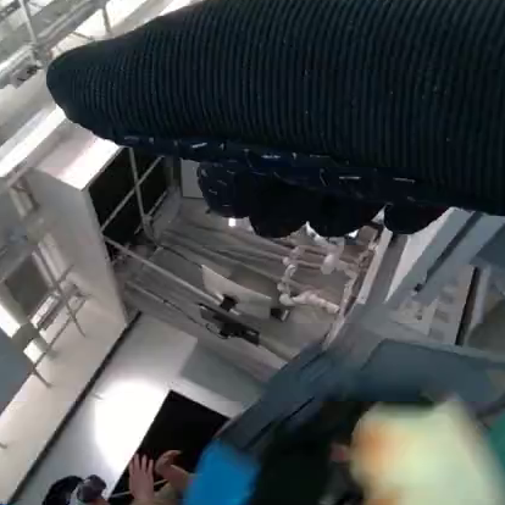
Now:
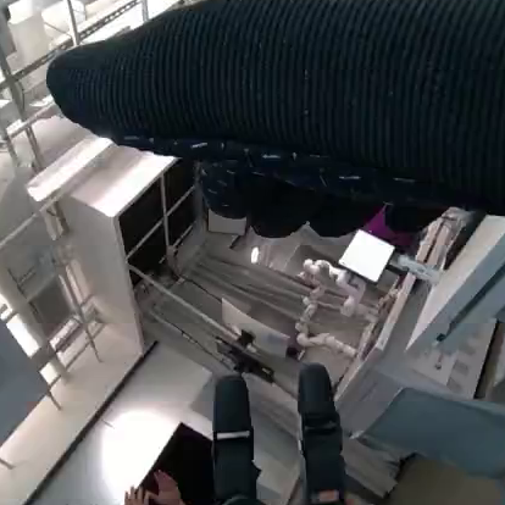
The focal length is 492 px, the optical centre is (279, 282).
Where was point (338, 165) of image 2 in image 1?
on the gripper
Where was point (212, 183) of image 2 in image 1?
on the gripper
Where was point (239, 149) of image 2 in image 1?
on the gripper
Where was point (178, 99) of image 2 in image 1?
on the gripper
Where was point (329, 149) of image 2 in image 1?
on the gripper
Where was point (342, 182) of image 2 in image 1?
on the gripper
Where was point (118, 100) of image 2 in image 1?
on the gripper
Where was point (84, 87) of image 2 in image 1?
on the gripper
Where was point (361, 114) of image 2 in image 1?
on the gripper
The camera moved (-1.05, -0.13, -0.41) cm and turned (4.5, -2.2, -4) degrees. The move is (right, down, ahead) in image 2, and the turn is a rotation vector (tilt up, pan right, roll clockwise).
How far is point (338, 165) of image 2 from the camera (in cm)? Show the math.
In image 1: it moves with the camera, so can't triangulate
Depth by eye ≈ 7.3 cm
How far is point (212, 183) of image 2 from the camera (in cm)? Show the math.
In image 1: it moves with the camera, so can't triangulate
Depth by eye ≈ 11.1 cm
